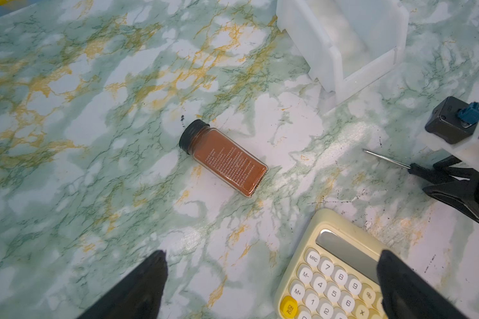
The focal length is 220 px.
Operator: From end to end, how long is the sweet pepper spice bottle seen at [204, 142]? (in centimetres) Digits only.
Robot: 10.5
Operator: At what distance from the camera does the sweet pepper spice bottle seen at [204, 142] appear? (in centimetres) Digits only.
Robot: 25.3
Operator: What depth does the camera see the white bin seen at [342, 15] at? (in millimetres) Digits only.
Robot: 356
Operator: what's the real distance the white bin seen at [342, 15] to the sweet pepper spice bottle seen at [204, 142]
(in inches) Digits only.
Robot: 11.5
